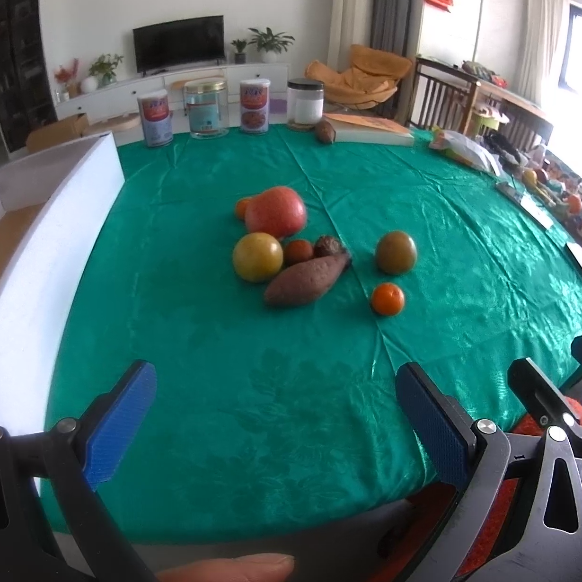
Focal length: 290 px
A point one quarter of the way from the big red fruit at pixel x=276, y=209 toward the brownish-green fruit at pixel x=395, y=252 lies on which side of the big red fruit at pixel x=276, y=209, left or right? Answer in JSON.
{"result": "right"}
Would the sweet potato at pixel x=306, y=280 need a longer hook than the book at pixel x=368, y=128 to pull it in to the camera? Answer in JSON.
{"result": "no"}
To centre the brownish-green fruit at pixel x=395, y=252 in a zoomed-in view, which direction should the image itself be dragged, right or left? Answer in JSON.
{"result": "left"}
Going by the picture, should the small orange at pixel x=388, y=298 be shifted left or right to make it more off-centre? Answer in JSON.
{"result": "right"}
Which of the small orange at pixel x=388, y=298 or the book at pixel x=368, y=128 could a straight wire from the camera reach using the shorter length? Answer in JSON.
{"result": "the small orange"}
